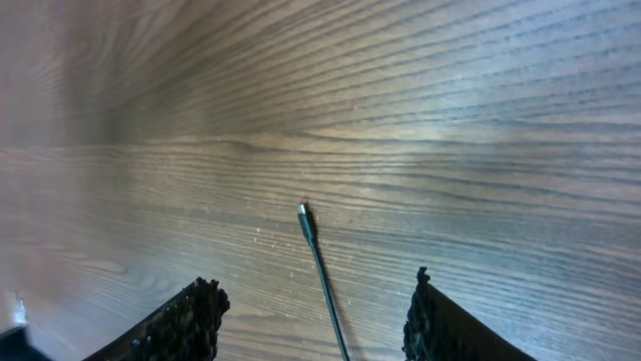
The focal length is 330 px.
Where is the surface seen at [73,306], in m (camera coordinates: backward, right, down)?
(-0.544, -0.413, 0.215)

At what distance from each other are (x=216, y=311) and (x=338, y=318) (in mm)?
191

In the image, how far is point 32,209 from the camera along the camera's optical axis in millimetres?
553

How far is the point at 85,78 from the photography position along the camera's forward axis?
38.7 cm

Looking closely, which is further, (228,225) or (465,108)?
(228,225)

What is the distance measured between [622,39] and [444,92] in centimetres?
7.9

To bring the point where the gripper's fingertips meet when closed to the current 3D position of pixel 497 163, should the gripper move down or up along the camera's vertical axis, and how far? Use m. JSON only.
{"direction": "up", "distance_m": 0.043}

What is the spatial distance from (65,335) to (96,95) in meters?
0.479

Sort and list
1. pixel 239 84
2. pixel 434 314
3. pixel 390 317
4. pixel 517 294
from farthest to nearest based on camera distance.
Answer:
1. pixel 239 84
2. pixel 390 317
3. pixel 517 294
4. pixel 434 314

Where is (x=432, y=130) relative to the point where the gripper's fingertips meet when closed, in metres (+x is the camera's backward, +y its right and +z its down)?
(-0.103, 0.070, -0.064)

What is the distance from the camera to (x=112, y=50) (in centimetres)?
34.8

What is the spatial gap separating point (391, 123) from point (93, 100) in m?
0.368

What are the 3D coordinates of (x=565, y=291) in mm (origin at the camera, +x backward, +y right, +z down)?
(-178, 137, 62)

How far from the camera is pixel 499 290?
0.641ft

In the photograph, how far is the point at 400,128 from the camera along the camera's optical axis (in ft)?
0.680

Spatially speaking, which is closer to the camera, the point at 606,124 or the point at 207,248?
the point at 606,124

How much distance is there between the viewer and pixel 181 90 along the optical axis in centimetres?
30.4

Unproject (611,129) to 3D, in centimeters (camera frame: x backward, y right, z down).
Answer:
(-15.6, 14.2, -2.4)

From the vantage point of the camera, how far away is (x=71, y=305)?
54.6 centimetres

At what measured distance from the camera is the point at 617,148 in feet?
0.511

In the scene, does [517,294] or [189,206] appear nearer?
[517,294]

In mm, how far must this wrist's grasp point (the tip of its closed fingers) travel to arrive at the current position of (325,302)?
183

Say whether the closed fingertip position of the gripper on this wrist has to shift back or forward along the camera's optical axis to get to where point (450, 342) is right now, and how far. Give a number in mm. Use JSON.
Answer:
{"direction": "back", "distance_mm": 25}

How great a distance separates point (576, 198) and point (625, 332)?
0.074 metres

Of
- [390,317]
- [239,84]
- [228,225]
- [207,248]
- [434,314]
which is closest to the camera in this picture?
[434,314]

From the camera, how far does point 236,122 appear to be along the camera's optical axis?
276mm

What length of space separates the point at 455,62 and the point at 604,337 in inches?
6.67
